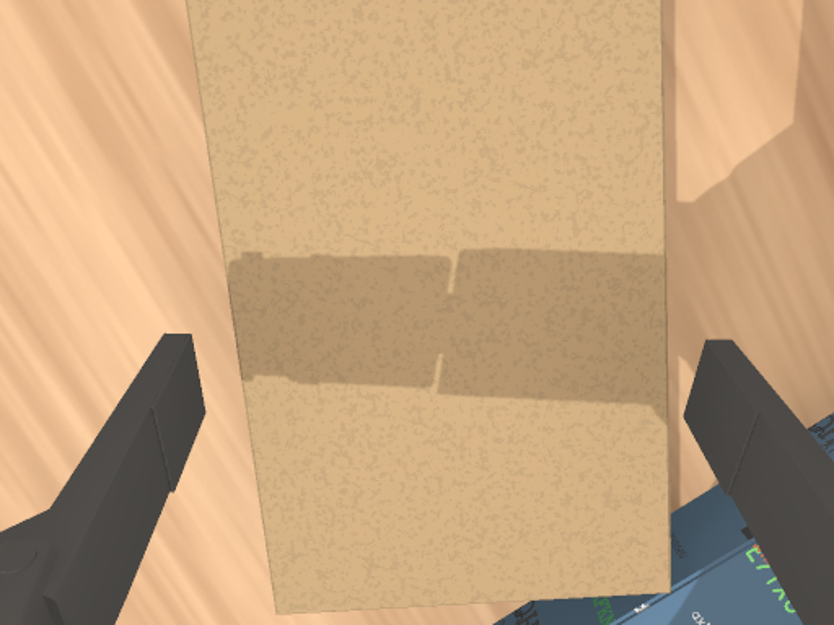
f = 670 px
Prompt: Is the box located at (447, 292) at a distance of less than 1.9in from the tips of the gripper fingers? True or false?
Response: true

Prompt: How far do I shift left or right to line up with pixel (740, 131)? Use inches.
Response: right: 3.0in

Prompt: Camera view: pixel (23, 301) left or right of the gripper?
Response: left

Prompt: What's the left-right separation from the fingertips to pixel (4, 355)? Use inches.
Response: left: 4.9in

